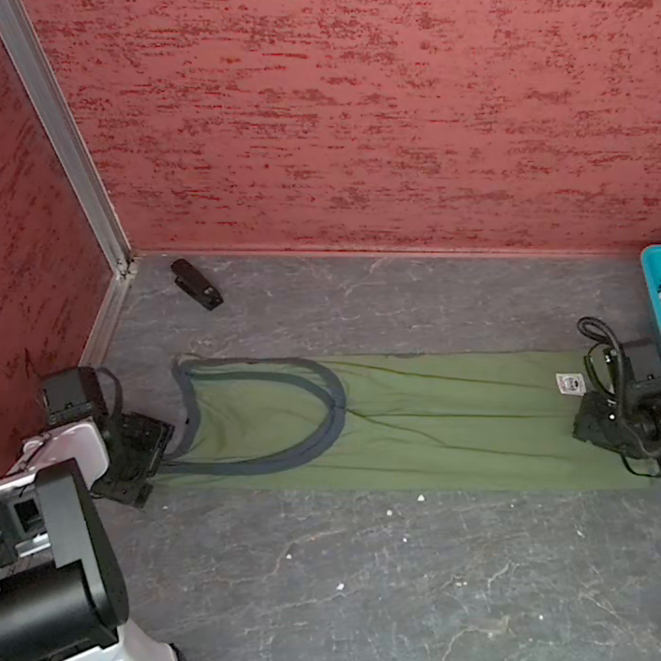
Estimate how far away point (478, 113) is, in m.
1.04
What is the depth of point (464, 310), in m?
1.17
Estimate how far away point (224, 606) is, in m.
0.85
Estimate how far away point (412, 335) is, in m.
1.13
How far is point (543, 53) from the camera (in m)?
0.96
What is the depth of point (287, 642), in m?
0.82
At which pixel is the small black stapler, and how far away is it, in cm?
(185, 274), 117.1 cm
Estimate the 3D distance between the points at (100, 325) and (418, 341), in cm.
56.7
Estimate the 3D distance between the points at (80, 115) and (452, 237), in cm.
63.9
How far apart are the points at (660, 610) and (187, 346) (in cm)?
79.5
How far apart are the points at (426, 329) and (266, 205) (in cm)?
35.8
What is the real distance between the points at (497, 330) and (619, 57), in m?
0.45
